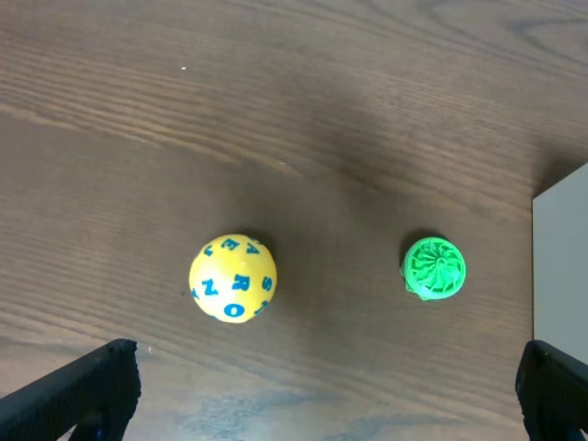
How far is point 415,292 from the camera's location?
0.324 m

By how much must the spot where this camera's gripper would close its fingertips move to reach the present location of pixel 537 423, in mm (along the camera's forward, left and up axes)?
(-11, -48, -11)

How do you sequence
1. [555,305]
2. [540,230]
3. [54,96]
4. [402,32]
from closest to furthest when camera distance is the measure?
1. [555,305]
2. [540,230]
3. [54,96]
4. [402,32]

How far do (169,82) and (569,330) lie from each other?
0.421 meters

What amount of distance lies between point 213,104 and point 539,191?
0.336m

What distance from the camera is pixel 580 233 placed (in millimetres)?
288

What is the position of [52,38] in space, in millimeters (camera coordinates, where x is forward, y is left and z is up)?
(429, 250, 189)

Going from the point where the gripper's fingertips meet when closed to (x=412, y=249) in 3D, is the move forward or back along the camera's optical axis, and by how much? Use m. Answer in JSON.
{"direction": "forward", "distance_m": 0.236}

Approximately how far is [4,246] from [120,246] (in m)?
0.095

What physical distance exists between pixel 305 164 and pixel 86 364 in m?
0.316

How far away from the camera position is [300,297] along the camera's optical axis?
340 mm

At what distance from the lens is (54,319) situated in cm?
33.2

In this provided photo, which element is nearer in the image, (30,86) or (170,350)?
(170,350)

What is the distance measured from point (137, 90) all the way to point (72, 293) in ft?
0.671

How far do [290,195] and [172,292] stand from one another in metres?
0.133

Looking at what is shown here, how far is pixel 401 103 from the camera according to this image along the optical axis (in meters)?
0.408

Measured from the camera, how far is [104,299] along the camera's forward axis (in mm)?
338

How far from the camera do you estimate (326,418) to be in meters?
0.308

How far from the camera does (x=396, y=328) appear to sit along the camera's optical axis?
0.331 metres

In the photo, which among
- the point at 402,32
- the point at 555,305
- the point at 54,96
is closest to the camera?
the point at 555,305

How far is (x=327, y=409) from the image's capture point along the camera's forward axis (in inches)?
12.22

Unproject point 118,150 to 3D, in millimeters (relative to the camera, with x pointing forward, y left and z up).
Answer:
(385, 164, 66)

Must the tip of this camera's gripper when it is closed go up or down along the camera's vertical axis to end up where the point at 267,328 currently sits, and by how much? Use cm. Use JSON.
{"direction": "down", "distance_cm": 5.6}

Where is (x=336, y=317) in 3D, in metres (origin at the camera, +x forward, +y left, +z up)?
(0.334, -0.036, -0.082)

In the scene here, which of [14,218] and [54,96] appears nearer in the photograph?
[14,218]

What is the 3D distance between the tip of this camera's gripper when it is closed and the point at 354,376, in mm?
246

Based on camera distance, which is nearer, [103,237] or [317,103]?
[103,237]
